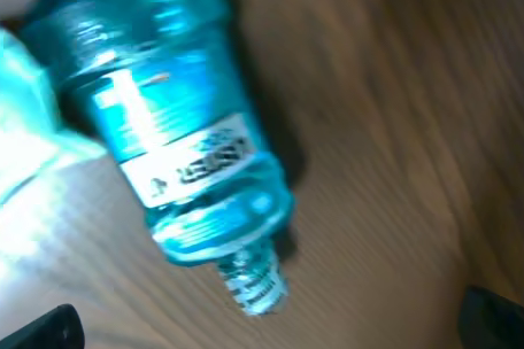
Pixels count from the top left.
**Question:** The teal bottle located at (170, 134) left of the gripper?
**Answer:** yep

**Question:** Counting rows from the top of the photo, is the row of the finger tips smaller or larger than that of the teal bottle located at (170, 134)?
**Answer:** larger

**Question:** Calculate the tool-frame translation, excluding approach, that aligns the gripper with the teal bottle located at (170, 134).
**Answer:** left: 3.8 centimeters, then up: 2.6 centimeters

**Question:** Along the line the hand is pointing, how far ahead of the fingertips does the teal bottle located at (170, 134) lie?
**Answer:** 8.3 centimeters

